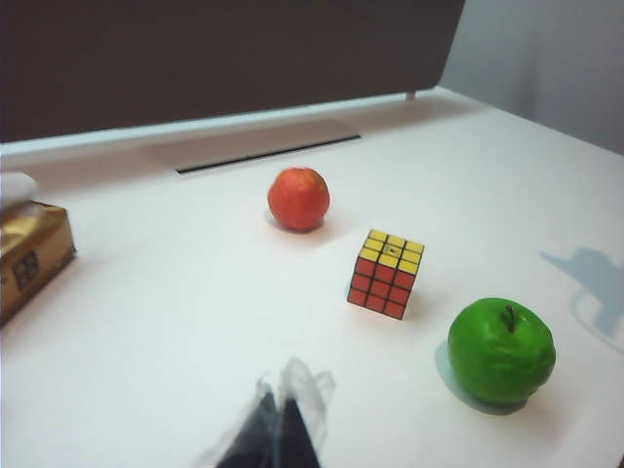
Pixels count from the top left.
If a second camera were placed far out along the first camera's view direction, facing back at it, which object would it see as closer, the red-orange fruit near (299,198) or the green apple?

The red-orange fruit.

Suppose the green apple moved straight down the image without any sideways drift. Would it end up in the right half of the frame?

Yes.

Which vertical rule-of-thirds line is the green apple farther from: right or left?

Left.

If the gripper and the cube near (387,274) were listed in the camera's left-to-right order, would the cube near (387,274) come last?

Yes.

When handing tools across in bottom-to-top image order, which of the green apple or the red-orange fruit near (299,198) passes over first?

The green apple.

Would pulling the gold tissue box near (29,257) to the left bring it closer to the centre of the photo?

No.

